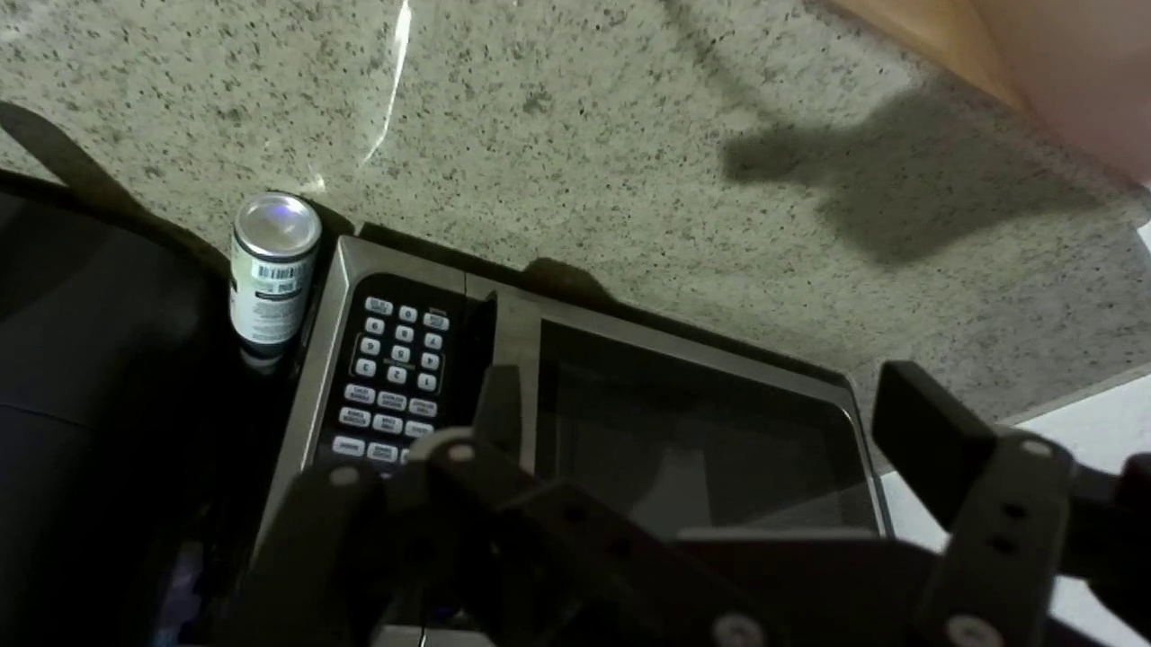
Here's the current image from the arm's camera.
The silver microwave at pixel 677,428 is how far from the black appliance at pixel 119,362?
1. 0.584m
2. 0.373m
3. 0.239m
2. 0.373m
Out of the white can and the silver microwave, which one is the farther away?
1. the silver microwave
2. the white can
1. the silver microwave
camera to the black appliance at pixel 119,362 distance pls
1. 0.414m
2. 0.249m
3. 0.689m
1. 0.414m
